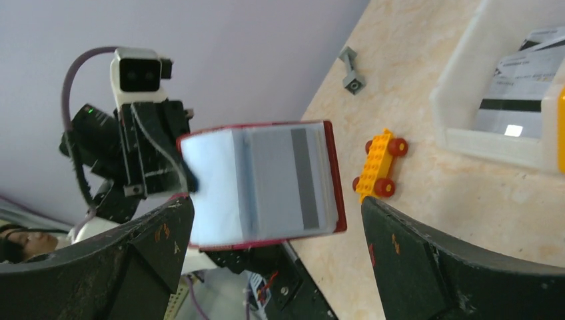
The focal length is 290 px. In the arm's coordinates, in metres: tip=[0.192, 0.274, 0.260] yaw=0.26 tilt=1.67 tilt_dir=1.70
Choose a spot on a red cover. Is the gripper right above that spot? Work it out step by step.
Red cover: at (334, 168)
Spot straight below the gripper: (503, 318)
Error right in the picture ≈ -0.009 m
Error up in the picture ≈ 0.081 m
Picture right, in the arm's axes = (cos(yaw), sin(yaw)) = (cos(0.26), sin(0.26)) = (0.966, 0.257)
Picture up, in the arm's axes = (-sin(yaw), cos(yaw)) = (-0.257, 0.966)
Move = error right · picture right + error up · picture up = -0.009 · (0.966, 0.257) + 0.081 · (-0.257, 0.966) = (-0.030, 0.076) m
New position = tip + move = (0.192, 0.274) + (-0.030, 0.076) = (0.162, 0.350) m
Distance to move = √((-0.030)² + 0.076²) = 0.082 m
Lined up (within 0.02 m)? 0.082 ≥ 0.02, so no
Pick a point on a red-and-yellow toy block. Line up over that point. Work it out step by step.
Red-and-yellow toy block: at (373, 183)
Spot straight below the gripper: (503, 318)
Error right in the picture ≈ -0.057 m
Error up in the picture ≈ 0.190 m
Picture right, in the arm's axes = (cos(yaw), sin(yaw)) = (cos(0.26), sin(0.26)) = (0.966, 0.257)
Picture up, in the arm's axes = (-sin(yaw), cos(yaw)) = (-0.257, 0.966)
Move = error right · picture right + error up · picture up = -0.057 · (0.966, 0.257) + 0.190 · (-0.257, 0.966) = (-0.104, 0.169) m
New position = tip + move = (0.192, 0.274) + (-0.104, 0.169) = (0.088, 0.443) m
Distance to move = √((-0.104)² + 0.169²) = 0.198 m
Already lined up (within 0.02 m)? 0.198 ≥ 0.02, so no
